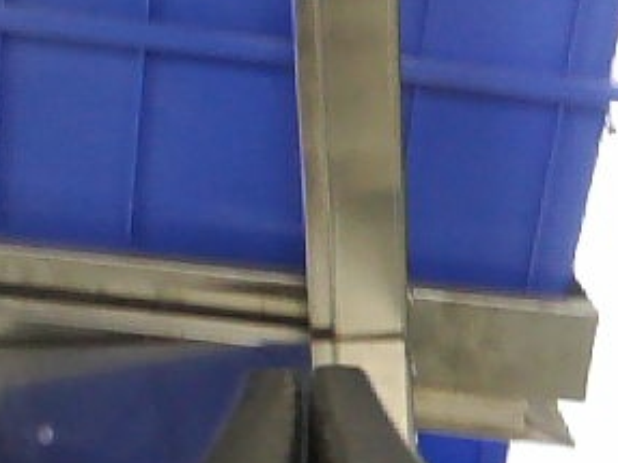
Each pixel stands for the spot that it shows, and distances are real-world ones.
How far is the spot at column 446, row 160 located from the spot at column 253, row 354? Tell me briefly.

20.1 cm or so.

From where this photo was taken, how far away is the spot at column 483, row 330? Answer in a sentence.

That's 74.1 cm.

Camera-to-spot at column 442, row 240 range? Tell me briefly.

77.2 cm from the camera.

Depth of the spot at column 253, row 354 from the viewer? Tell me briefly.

Roughly 67.6 cm from the viewpoint.

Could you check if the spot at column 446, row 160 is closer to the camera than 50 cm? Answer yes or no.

no

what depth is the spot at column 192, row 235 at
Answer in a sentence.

I'd estimate 77.3 cm.

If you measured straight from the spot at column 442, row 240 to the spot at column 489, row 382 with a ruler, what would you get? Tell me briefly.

Estimated: 10.6 cm.

